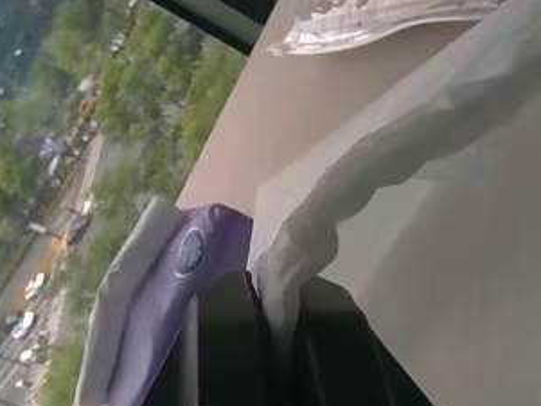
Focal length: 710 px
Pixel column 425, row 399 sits 7.0 centimetres from the camera.
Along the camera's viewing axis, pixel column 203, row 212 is 26.7 centimetres out.
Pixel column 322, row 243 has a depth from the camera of 8.0 centimetres.
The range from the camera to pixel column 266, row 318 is 7.7 centimetres.
